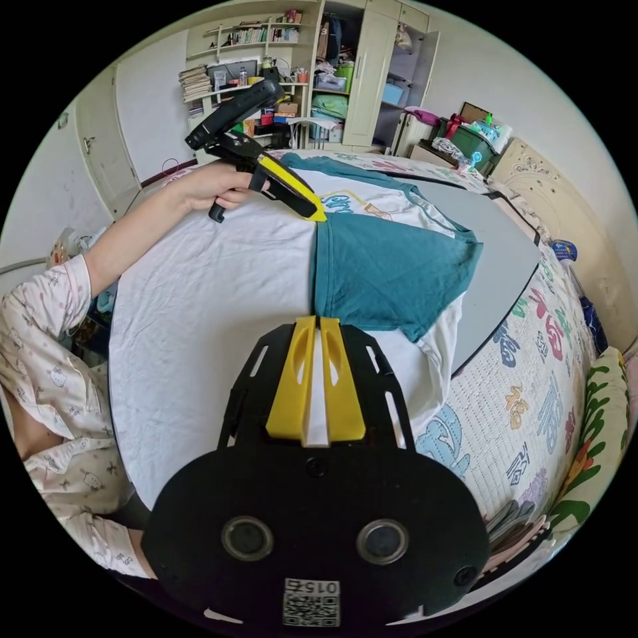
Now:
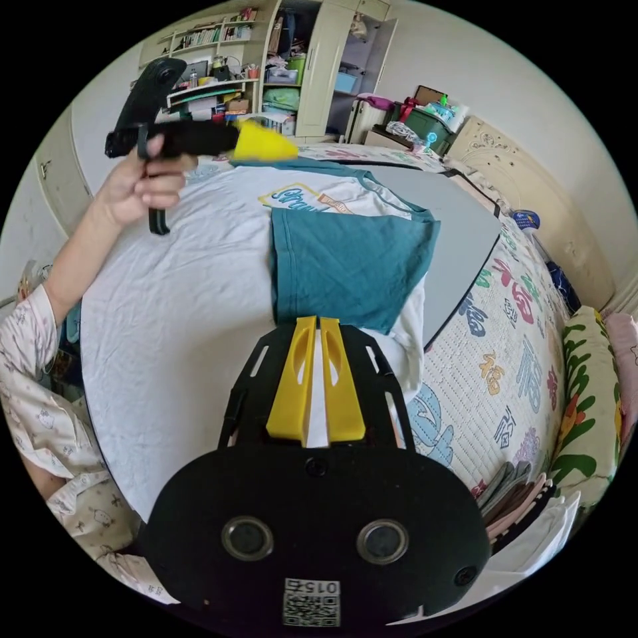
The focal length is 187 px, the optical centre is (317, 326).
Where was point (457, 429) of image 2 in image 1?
[473, 459]
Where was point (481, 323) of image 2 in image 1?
[513, 354]
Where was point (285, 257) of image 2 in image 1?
[325, 259]
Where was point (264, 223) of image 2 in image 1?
[310, 225]
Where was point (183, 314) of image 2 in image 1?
[221, 301]
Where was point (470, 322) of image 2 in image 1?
[503, 351]
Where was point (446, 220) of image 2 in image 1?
[488, 243]
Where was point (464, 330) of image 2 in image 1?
[496, 358]
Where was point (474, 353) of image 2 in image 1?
[503, 384]
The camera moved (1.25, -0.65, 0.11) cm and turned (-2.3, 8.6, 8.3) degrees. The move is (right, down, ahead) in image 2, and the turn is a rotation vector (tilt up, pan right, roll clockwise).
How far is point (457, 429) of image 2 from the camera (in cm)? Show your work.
Same point in image 1: (473, 459)
Lens distortion: too large to triangulate
Depth by eye ≈ 27.5 cm
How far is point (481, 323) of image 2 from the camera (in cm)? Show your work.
Same point in image 1: (513, 354)
Lens distortion: too large to triangulate
Depth by eye ≈ 39.3 cm
